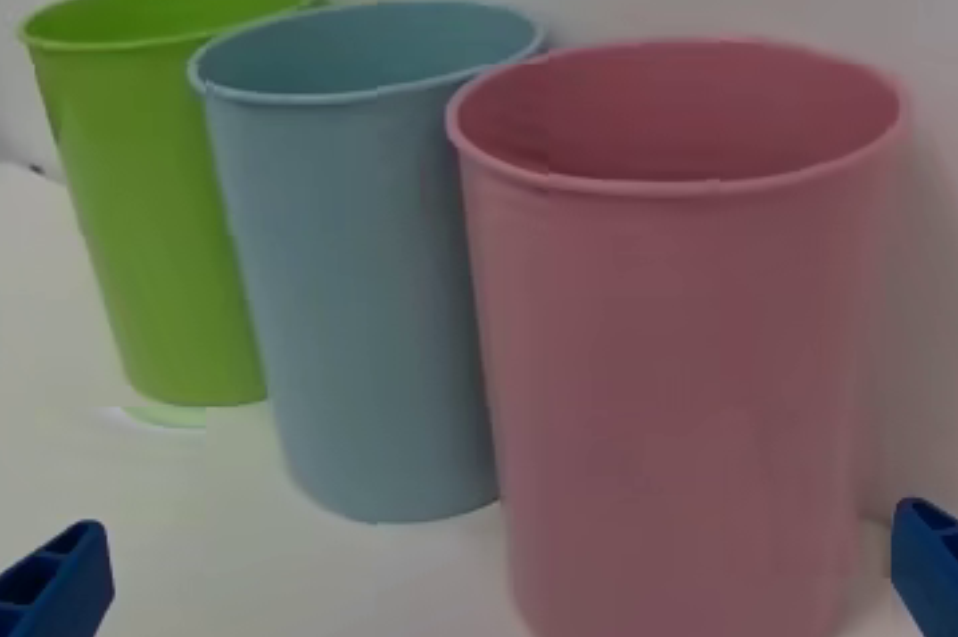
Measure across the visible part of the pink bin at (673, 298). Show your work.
Actual span ≈ 13.2 cm
Edge pixels: (488, 368), (857, 368)
Apparent span = 857 - 488 = 369 px
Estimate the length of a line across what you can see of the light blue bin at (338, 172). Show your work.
Actual span ≈ 26.0 cm
Edge pixels: (366, 6), (366, 520)
Apparent span = 520 - 6 = 514 px
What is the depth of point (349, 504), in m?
0.51
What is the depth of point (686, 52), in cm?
44.6
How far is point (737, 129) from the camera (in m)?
0.45
